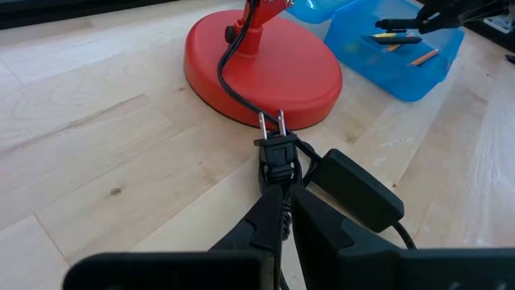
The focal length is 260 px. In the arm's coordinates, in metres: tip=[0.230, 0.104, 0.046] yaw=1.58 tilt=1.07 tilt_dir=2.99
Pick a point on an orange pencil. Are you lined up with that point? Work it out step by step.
Orange pencil: at (433, 52)
Going straight down, the gripper lands at: (249, 240)
Offset right in the picture ≈ 0.254 m
Offset up in the picture ≈ 0.280 m
Picture right, in the arm's axes = (cos(yaw), sin(yaw)) = (cos(1.58), sin(1.58)) = (-0.009, 1.000)
Picture up, in the arm's axes = (-sin(yaw), cos(yaw)) = (-1.000, -0.009)
Move = offset right × picture right + offset up × picture up = 0.254 × (-0.009, 1.000) + 0.280 × (-1.000, -0.009) = (-0.282, 0.251) m
Goal = tip + move = (0.230, 0.104) + (-0.282, 0.251) = (-0.052, 0.355) m
Length of the move = √((-0.282)² + 0.251²) = 0.378 m
Lined up (within 0.02 m)? 0.378 ≥ 0.02, so no
